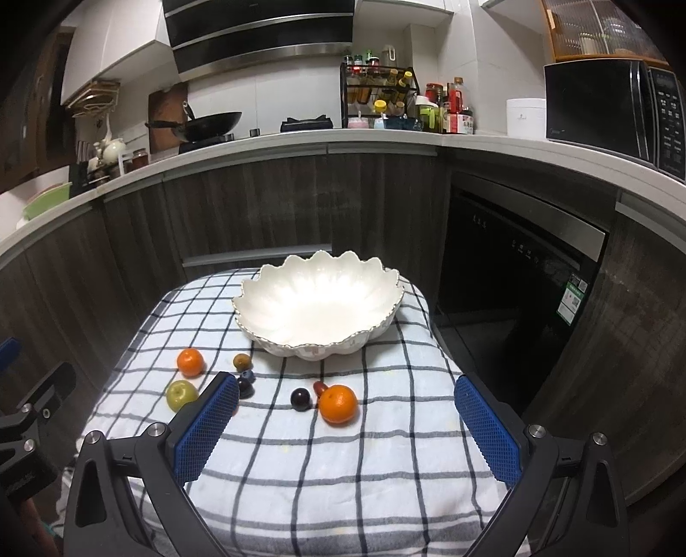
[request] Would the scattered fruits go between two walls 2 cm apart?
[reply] Nope.
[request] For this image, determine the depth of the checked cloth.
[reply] 23.0 cm.
